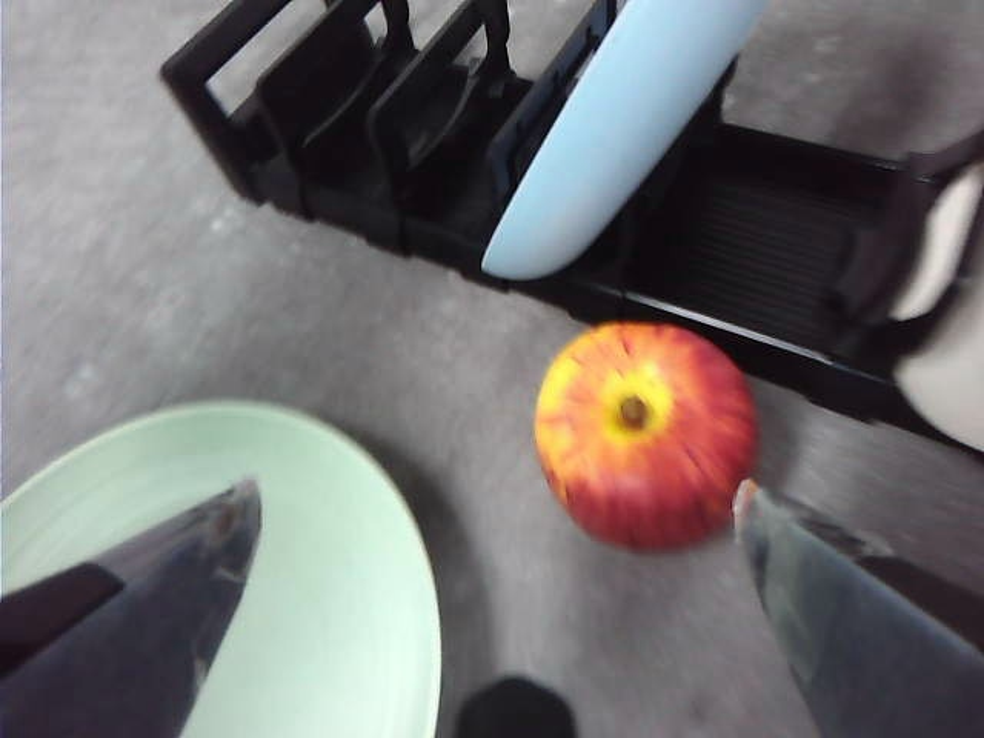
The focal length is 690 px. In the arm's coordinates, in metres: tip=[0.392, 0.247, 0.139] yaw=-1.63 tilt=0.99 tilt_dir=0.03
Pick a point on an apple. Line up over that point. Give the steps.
Apple: pixel (648, 434)
Going straight down, the gripper lands at: (547, 651)
Offset right in the image: about 0.035 m
Offset up in the image: about 0.044 m
Image right, in the arm's axes = (cos(yaw), sin(yaw)) = (cos(-1.63), sin(-1.63)) = (-0.059, -0.998)
Image up, in the arm's axes = (-sin(yaw), cos(yaw)) = (0.998, -0.059)
Move = offset right * image right + offset up * image up = 0.035 * (-0.059, -0.998) + 0.044 * (0.998, -0.059) = (0.042, -0.038) m
New position = tip + move = (0.392, 0.247) + (0.042, -0.038) = (0.434, 0.209) m
Distance to move = sqrt(0.042^2 + (-0.038)^2) = 0.057 m
Lined up before the move (within 0.02 m)? 0.057 >= 0.02, so no
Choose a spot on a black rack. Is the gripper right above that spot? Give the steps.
Black rack: pixel (774, 245)
Going straight down, the gripper lands at: (547, 651)
Offset right in the image: about 0.102 m
Offset up in the image: about 0.158 m
Image right, in the arm's axes = (cos(yaw), sin(yaw)) = (cos(-1.63), sin(-1.63)) = (-0.059, -0.998)
Image up, in the arm's axes = (-sin(yaw), cos(yaw)) = (0.998, -0.059)
Move = offset right * image right + offset up * image up = 0.102 * (-0.059, -0.998) + 0.158 * (0.998, -0.059) = (0.152, -0.111) m
New position = tip + move = (0.392, 0.247) + (0.152, -0.111) = (0.544, 0.136) m
Distance to move = sqrt(0.152^2 + (-0.111)^2) = 0.188 m
Lined up (within 0.02 m)? 0.188 >= 0.02, so no
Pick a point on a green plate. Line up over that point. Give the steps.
Green plate: pixel (329, 652)
Going straight down, the gripper lands at: (547, 651)
Offset right in the image: about -0.075 m
Offset up in the image: about 0.003 m
Image right, in the arm's axes = (cos(yaw), sin(yaw)) = (cos(-1.63), sin(-1.63)) = (-0.059, -0.998)
Image up, in the arm's axes = (-sin(yaw), cos(yaw)) = (0.998, -0.059)
Move = offset right * image right + offset up * image up = -0.075 * (-0.059, -0.998) + 0.003 * (0.998, -0.059) = (0.007, 0.075) m
New position = tip + move = (0.392, 0.247) + (0.007, 0.075) = (0.399, 0.322) m
Distance to move = sqrt(0.007^2 + 0.075^2) = 0.075 m
Lined up before the move (within 0.02 m)? 0.075 >= 0.02, so no
